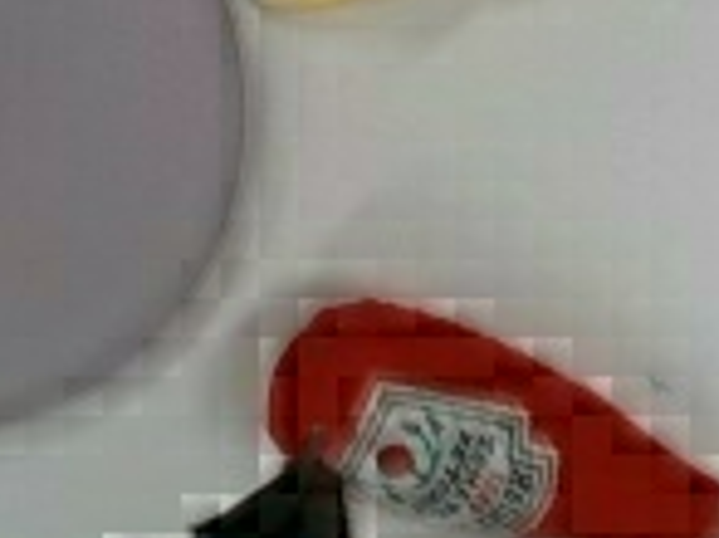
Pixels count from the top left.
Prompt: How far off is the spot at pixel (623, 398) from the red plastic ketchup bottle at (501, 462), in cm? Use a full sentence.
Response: The red plastic ketchup bottle at (501, 462) and the spot at pixel (623, 398) sit about 6.6 centimeters from each other.

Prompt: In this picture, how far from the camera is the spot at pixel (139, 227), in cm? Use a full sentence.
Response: The estimated depth of the spot at pixel (139, 227) from the camera is 56.0 centimeters.

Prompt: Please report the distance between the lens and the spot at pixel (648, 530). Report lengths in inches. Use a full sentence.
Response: The spot at pixel (648, 530) sits 22.2 inches from the camera.

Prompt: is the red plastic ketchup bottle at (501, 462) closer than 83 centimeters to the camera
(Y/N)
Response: Y

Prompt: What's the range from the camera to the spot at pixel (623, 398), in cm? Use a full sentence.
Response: From the viewpoint of this photo, the spot at pixel (623, 398) is 59.3 centimeters away.

